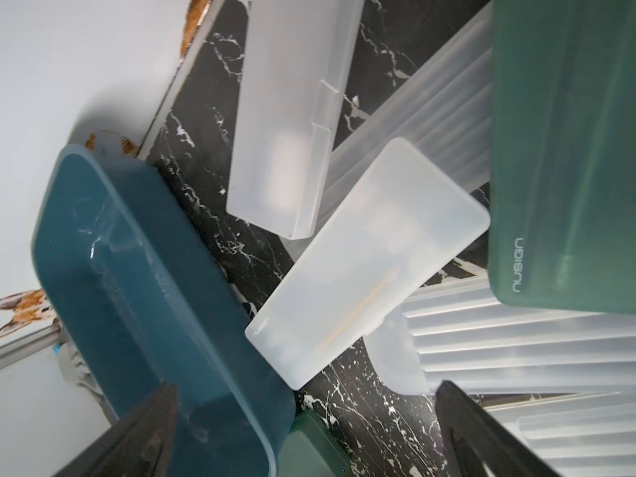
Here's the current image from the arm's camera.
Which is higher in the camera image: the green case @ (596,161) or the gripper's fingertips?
the green case @ (596,161)
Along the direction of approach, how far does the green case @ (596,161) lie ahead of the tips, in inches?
2.3 in
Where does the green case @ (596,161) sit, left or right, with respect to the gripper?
right
